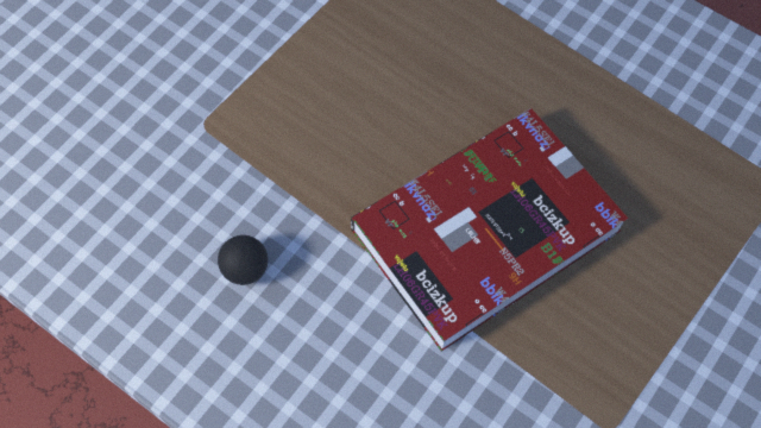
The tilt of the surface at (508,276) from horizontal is 0°.
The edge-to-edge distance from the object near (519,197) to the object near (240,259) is 7.4 cm.
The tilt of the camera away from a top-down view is 26°.
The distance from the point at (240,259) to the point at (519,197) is 23.4 cm.
